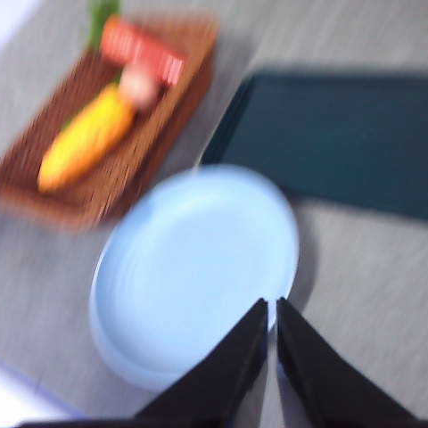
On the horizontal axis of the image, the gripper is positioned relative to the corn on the right.
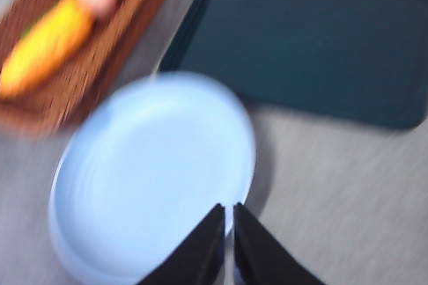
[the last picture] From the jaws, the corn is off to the left as seen in the photo.
